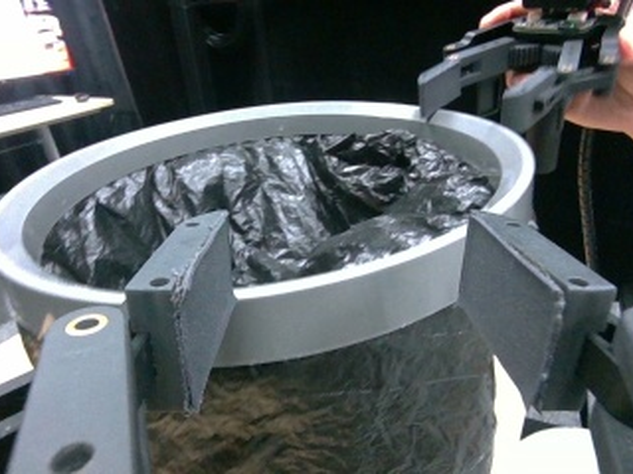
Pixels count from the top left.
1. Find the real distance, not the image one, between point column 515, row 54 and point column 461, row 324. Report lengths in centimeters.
Roughly 21.9cm
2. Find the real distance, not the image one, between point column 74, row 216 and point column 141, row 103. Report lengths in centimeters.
Roughly 148.3cm
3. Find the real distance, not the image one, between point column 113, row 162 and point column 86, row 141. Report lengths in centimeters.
Roughly 224.7cm
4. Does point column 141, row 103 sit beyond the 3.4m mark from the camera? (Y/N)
N
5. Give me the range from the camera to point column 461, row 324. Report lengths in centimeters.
Roughly 15.3cm
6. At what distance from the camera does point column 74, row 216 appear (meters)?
Roughly 0.237m
